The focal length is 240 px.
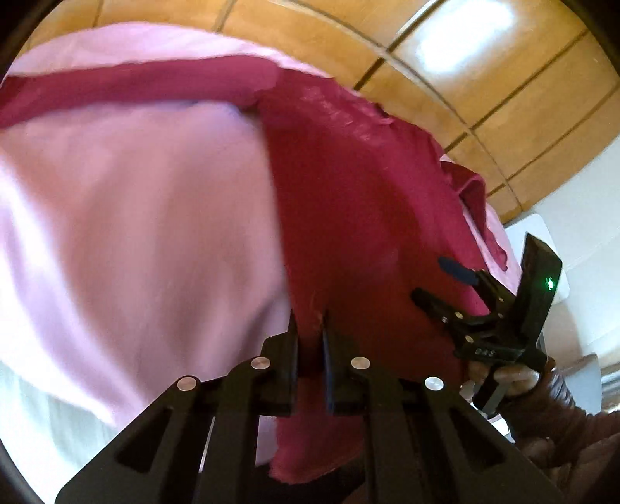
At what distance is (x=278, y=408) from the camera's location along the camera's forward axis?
0.212 ft

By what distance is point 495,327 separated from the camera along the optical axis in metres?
0.139

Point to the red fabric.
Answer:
(367, 213)

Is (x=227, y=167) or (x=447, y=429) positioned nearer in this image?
(x=447, y=429)

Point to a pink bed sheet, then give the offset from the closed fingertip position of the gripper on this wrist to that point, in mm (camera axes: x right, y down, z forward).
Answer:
(135, 213), offset (-100, -59, -23)

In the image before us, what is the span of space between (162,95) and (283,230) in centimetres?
17.4

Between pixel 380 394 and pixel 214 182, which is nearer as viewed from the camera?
pixel 380 394

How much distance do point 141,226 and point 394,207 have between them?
0.217 meters

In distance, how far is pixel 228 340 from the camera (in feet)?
0.357

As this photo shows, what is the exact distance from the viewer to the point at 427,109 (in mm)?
525

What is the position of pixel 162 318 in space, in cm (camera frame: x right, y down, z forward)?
(-7.2, 3.0, 9.6)

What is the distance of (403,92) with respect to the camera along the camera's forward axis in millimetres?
485

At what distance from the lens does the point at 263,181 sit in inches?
6.55

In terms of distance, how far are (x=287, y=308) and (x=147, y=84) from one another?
0.227 m

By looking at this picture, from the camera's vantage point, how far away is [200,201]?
13.4cm

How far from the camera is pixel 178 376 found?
8.8 centimetres

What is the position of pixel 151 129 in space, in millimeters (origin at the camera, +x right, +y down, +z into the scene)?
(-124, -98, 134)

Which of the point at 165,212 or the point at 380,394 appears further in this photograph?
the point at 165,212

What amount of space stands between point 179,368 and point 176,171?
4.70 inches
